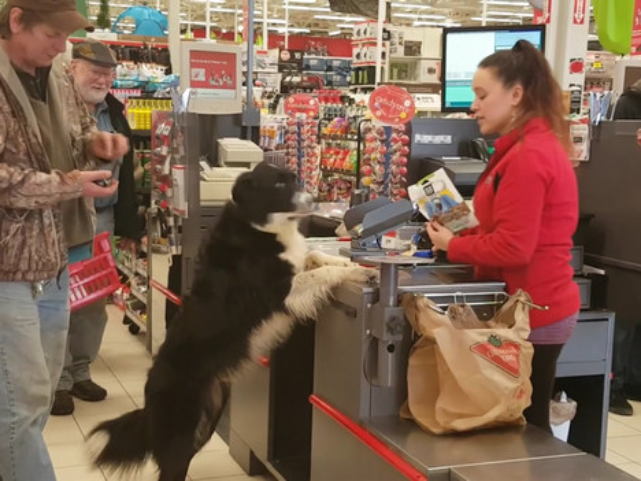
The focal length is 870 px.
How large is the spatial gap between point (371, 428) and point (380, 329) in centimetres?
29

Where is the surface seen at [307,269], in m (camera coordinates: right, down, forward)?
(-0.04, 0.10, 2.95)

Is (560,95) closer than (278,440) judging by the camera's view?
Yes

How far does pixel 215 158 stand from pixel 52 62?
2.83 m

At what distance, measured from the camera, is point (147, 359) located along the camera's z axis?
549 centimetres

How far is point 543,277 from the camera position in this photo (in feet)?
8.17

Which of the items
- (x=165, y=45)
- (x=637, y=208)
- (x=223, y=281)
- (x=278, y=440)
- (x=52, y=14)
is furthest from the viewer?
(x=165, y=45)

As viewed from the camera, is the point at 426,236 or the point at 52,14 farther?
the point at 426,236

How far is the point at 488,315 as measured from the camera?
260 cm

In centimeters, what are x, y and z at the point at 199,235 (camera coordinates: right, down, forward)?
(-64, -3, 461)

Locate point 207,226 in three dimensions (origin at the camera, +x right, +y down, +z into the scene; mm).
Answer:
(-602, -73, 4618)

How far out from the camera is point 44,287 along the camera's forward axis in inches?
102

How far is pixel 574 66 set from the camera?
4566mm

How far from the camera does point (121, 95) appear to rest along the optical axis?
6.86 m

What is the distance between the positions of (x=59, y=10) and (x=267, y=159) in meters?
3.09

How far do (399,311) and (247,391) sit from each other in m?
1.45

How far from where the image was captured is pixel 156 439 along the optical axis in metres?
2.90

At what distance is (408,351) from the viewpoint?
253 cm

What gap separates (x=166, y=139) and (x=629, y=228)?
101 inches

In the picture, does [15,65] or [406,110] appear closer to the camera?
[15,65]

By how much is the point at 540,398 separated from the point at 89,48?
3.06 m

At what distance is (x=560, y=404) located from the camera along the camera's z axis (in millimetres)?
3057

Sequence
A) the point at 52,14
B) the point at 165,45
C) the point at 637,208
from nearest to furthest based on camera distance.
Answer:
1. the point at 52,14
2. the point at 637,208
3. the point at 165,45
